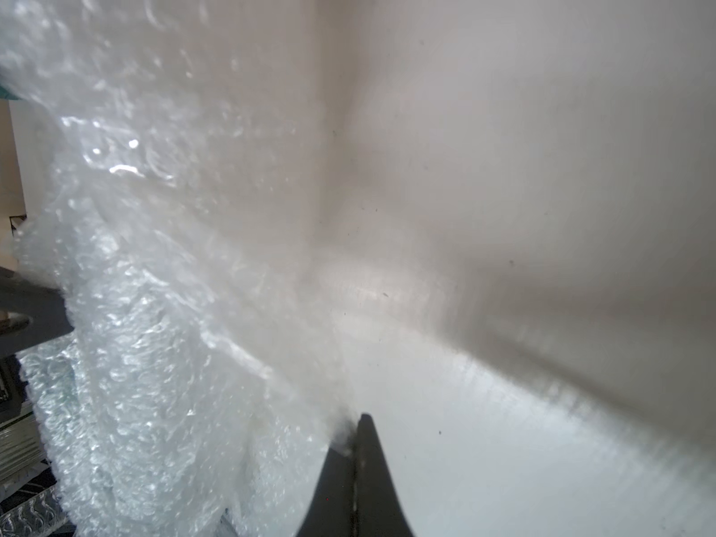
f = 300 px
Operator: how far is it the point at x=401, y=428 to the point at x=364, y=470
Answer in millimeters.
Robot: Around 76 mm.
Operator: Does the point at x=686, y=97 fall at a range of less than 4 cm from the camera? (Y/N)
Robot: N.
